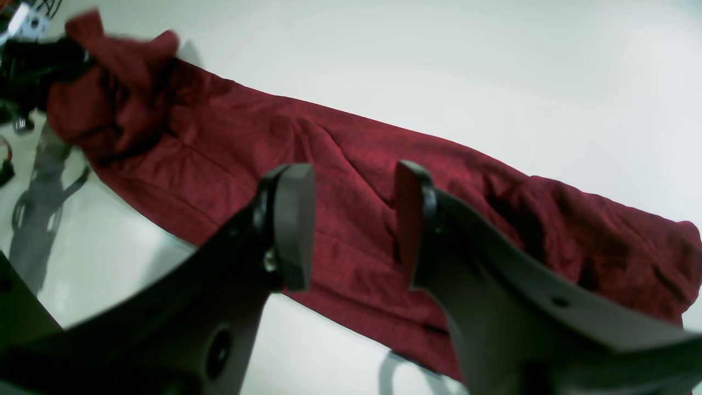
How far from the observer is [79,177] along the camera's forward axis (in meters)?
0.350

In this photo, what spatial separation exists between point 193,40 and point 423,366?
0.418 m

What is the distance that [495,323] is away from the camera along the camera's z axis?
0.065m

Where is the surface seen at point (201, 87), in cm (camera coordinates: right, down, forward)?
(-16.5, -12.1, 33.0)

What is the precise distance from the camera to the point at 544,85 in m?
0.250

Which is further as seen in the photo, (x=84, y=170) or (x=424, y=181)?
(x=84, y=170)

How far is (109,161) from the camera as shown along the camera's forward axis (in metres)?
0.334

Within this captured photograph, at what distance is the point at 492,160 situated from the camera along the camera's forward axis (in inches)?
9.46

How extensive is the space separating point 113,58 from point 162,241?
18.8 cm

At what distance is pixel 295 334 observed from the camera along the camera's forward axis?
0.252 meters

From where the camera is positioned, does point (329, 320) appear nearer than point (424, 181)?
No

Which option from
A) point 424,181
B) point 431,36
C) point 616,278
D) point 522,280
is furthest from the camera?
point 431,36

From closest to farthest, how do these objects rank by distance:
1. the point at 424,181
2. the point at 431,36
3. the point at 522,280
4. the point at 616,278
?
the point at 522,280 < the point at 424,181 < the point at 616,278 < the point at 431,36

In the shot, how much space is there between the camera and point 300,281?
0.304 feet

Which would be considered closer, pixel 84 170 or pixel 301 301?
pixel 301 301

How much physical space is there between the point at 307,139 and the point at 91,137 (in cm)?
24.0

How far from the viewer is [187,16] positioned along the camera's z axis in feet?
1.211

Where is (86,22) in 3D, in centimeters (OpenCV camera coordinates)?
(-26.6, -17.6, 29.7)

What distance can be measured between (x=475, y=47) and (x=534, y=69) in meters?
0.054

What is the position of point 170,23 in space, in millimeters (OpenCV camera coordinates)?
(-227, -219, 373)

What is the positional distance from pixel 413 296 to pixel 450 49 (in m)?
0.223

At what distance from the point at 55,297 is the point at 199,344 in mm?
395

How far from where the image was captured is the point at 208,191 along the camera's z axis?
0.298m
